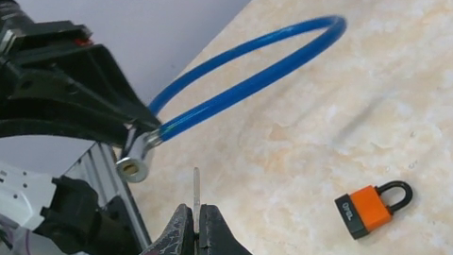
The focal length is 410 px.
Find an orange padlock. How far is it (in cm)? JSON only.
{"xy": [365, 212], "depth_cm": 40.2}
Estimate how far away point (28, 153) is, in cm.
83.0
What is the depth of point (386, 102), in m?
0.481
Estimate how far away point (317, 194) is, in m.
0.473
